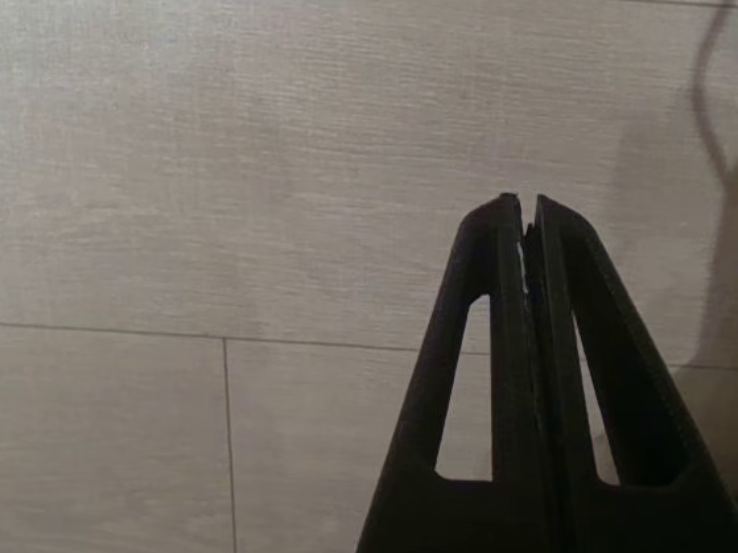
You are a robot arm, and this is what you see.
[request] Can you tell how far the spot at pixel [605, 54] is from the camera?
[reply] 0.41 meters.
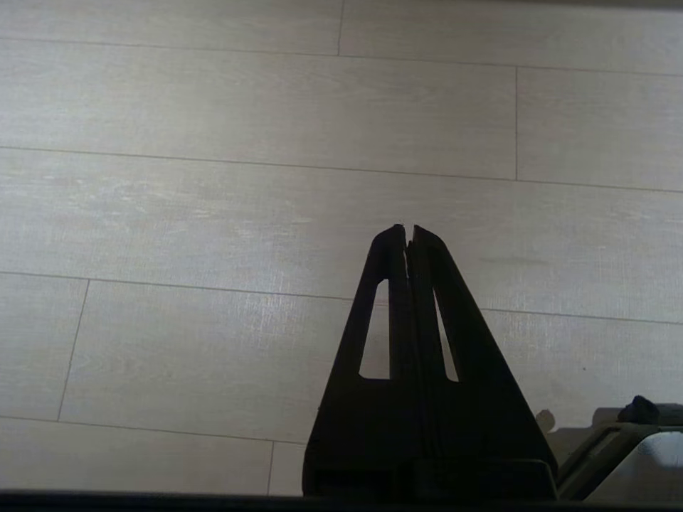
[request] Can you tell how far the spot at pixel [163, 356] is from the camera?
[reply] 0.65 meters.
